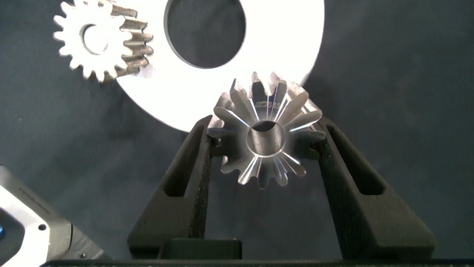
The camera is 16 cm above the tabletop.
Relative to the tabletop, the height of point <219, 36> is 0 cm.
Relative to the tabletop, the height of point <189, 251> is 12 cm.
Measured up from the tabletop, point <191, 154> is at 8 cm.
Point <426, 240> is 11 cm above the tabletop.
